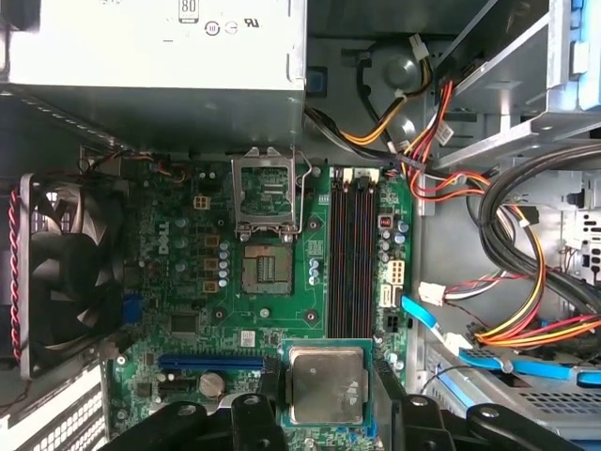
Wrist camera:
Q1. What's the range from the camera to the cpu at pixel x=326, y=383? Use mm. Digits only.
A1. 151

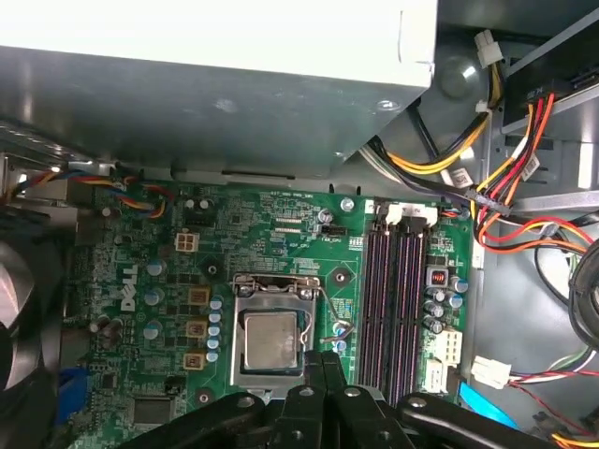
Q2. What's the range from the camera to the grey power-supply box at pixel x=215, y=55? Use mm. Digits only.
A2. 76

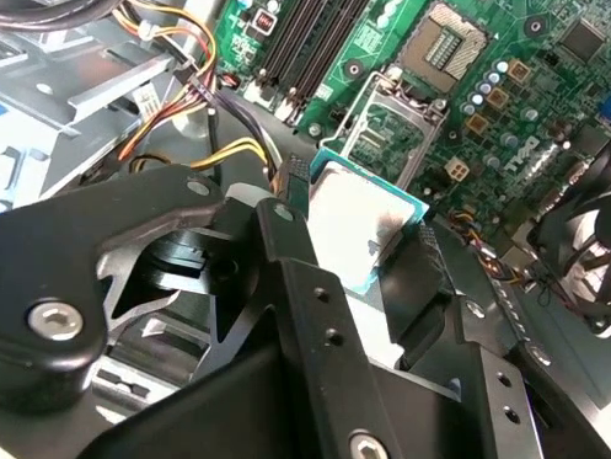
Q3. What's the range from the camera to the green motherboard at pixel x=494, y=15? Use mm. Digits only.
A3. 274

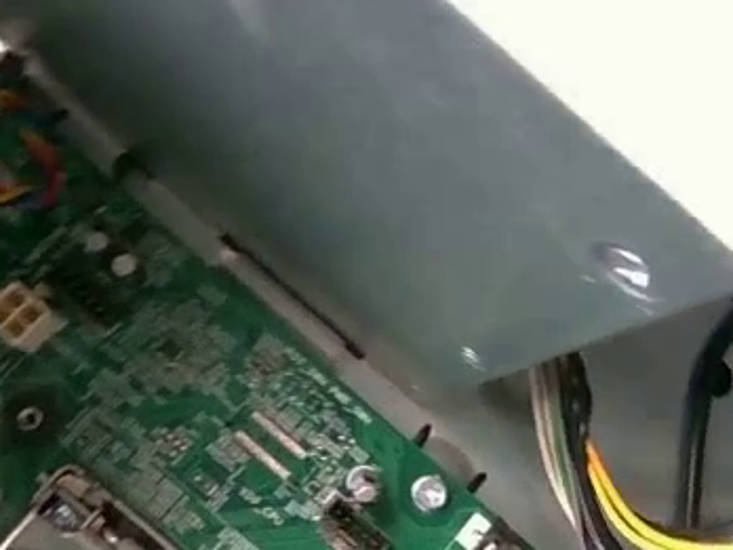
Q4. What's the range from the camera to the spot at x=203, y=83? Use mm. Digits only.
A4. 114

